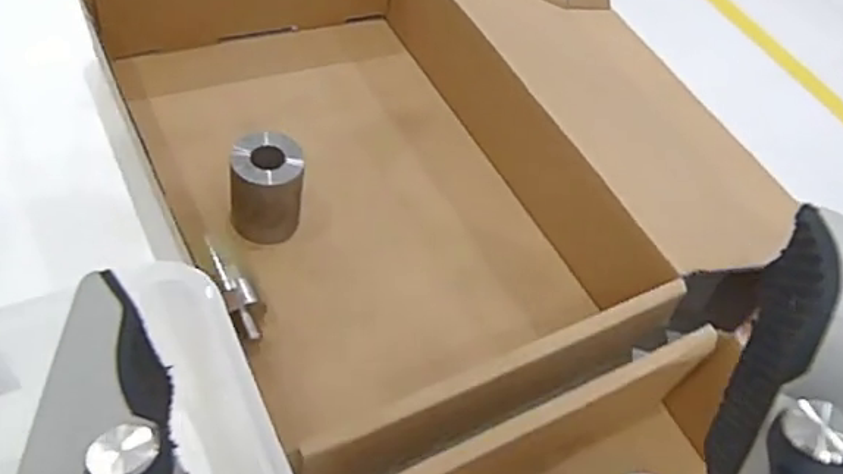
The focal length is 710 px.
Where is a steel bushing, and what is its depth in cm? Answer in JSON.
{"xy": [268, 182], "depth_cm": 35.4}
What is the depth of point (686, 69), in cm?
172.7
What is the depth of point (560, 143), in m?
0.414
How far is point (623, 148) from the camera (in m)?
0.443
